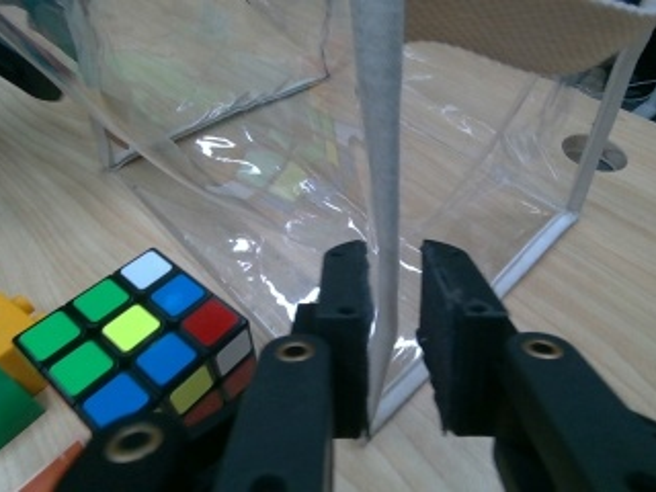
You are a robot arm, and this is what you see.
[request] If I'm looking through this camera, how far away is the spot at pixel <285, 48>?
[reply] From the lens, the spot at pixel <285, 48> is about 44 cm away.
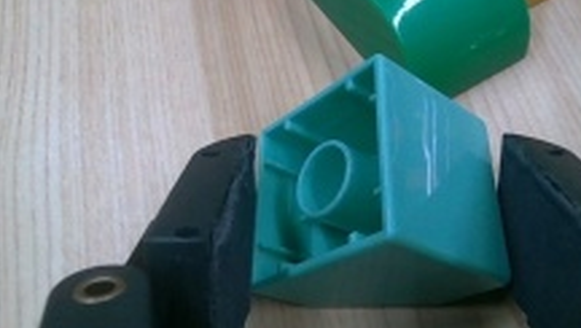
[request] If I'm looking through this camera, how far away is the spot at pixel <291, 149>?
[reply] From the lens, the spot at pixel <291, 149> is about 10 cm away.
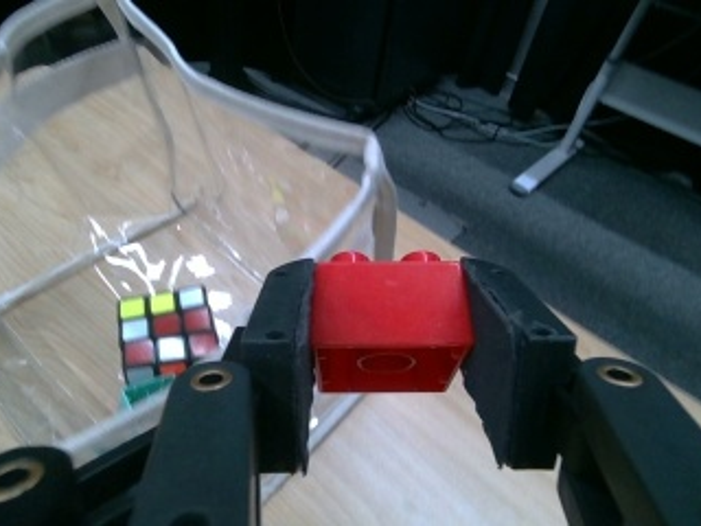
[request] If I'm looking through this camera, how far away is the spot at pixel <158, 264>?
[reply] From the lens, the spot at pixel <158, 264> is about 40 cm away.
